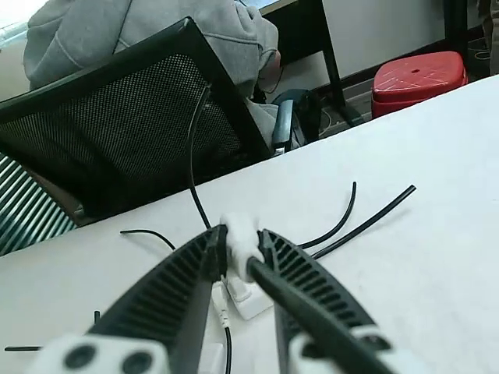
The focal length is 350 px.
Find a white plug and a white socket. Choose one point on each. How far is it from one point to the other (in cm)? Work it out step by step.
White plug: pixel (238, 224), depth ≈ 13.7 cm
White socket: pixel (247, 301), depth ≈ 28.7 cm
Gap in the image plane ≈ 8.0 cm
Depth gap = 28.7 − 13.7 = 15.0 cm
Distance = √(gap in the image plane² + depth gap²) = √(8.0² + 15.0²) = 17.0 cm
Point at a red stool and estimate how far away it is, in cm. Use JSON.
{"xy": [420, 76], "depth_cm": 98.9}
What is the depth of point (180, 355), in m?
0.08
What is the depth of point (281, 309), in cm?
9.4
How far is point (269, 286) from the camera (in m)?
0.10
